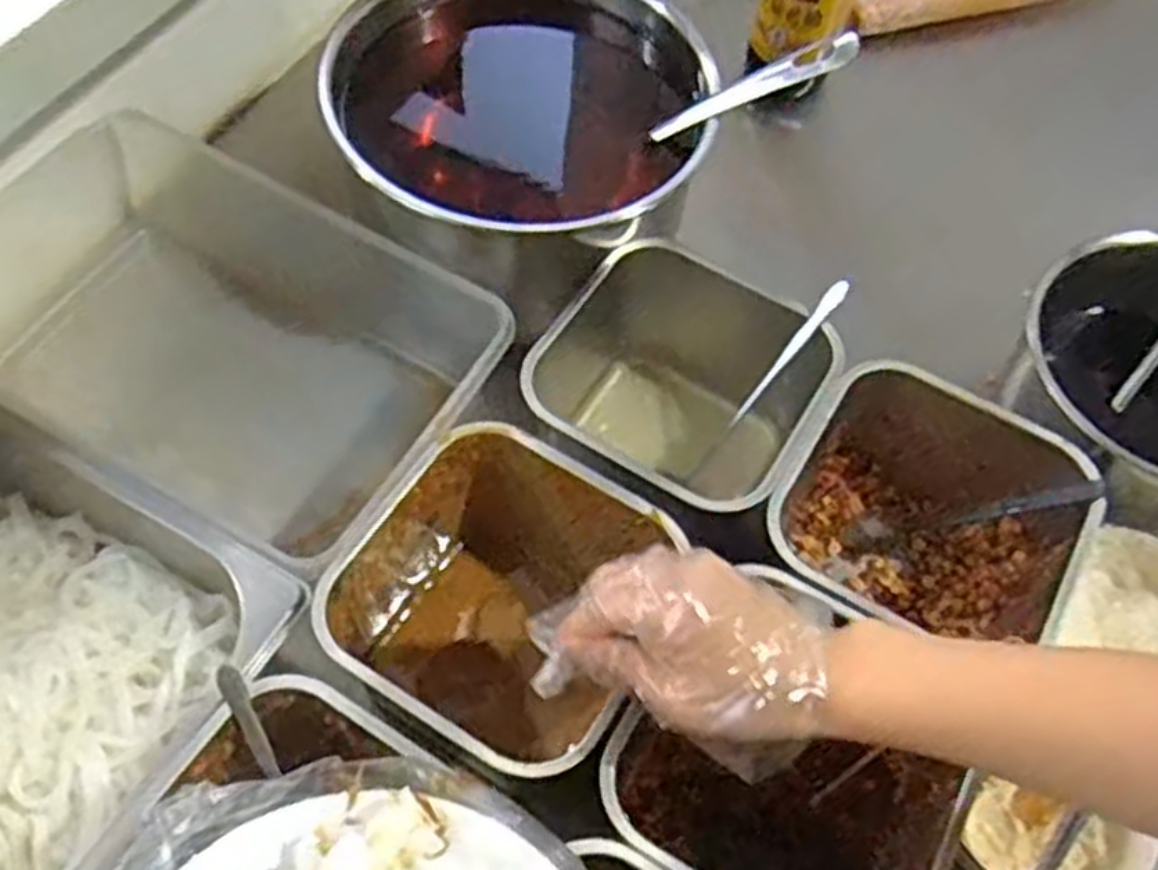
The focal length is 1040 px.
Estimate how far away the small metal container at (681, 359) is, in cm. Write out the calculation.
Endpoints: (529, 348), (772, 488)
Actual size: about 17.8 cm
Size in pixels = sqrt((772 - 529)^2 + (488 - 348)^2) = 280 px
Depth = focal length * actual size / size in pixels = 1040 * 17.8 / 280 = 66.1 cm
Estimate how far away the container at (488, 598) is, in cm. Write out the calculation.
Endpoints: (339, 558), (604, 733)
Actual size: about 17.4 cm
Size in pixels = sqrt((604 - 339)^2 + (733 - 558)^2) = 318 px
Depth = focal length * actual size / size in pixels = 1040 * 17.4 / 318 = 56.9 cm
